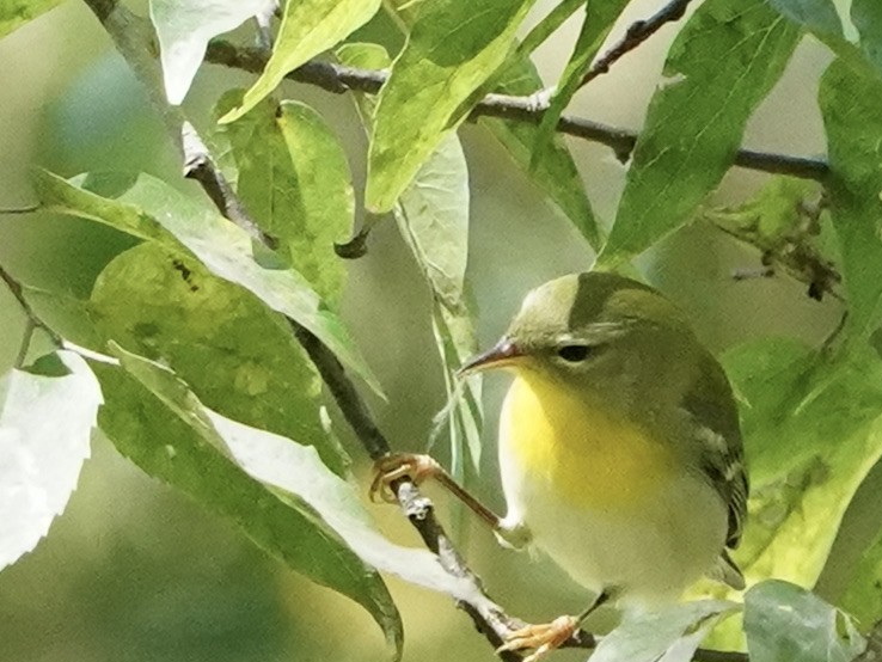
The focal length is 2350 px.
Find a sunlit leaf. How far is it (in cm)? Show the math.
Pixel: (446, 277)
Edge pixels: (436, 146), (471, 471)
Size in the image = sqrt((471 - 436)^2 + (471 - 146)^2) = 327 px
Physical size ≈ 5.0 cm
Distance from the camera = focal length * physical size / size in the image = 2350 * 5.0 / 327 = 35.9 cm
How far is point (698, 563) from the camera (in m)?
0.47
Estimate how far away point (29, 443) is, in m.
0.28
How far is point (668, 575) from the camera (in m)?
0.47
